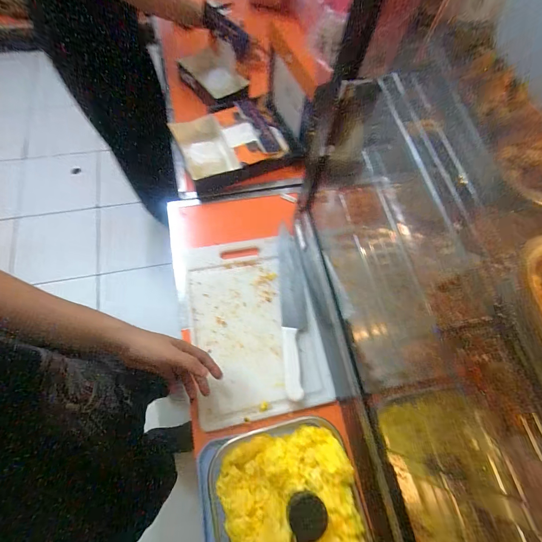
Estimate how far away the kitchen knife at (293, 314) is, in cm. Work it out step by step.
Opposite edges: (288, 230), (298, 401)
Physical span across the line of sight ≈ 34.3 cm
Apparent span = √((298 - 288)² + (401 - 230)²) = 171 px
Focal length ≈ 300 px
Depth = focal length · physical span / apparent span = 300 · 34.3 / 171 = 60.2 cm
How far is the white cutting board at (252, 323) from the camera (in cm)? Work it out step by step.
Opposite edges: (226, 244), (268, 418)
Physical span across the line of sight ≈ 35.3 cm
Apparent span = √((268 - 226)² + (418 - 244)²) = 179 px
Depth = focal length · physical span / apparent span = 300 · 35.3 / 179 = 59.2 cm
